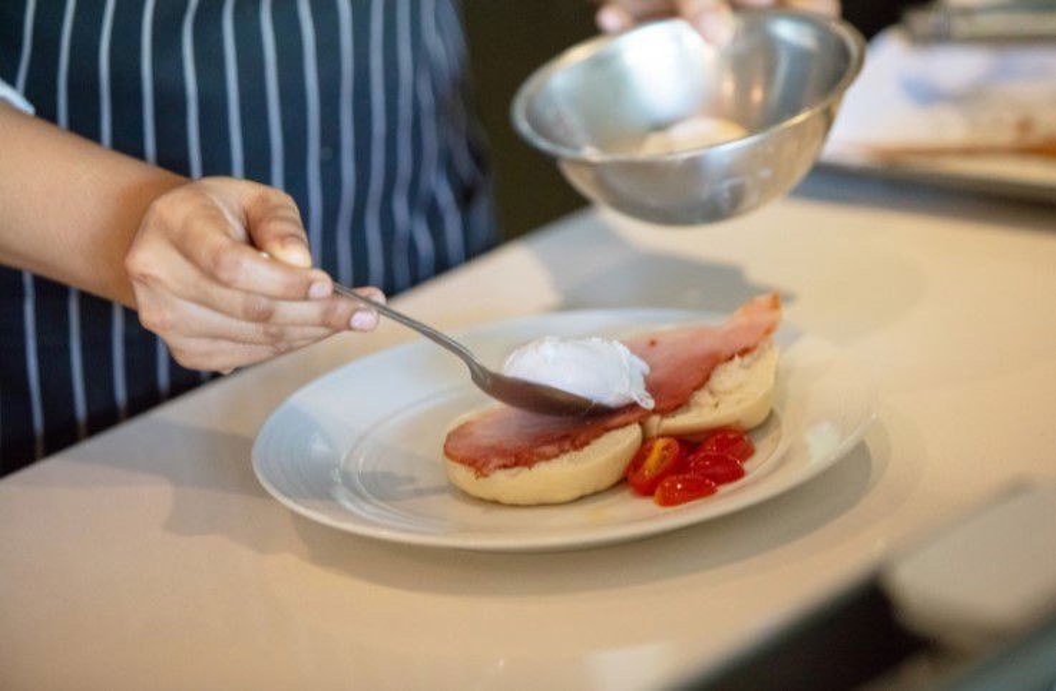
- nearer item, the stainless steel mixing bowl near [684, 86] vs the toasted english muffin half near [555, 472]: the toasted english muffin half
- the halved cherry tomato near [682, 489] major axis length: 28 millimeters
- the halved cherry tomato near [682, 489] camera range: 896 millimeters
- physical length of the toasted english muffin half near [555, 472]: 82 millimeters
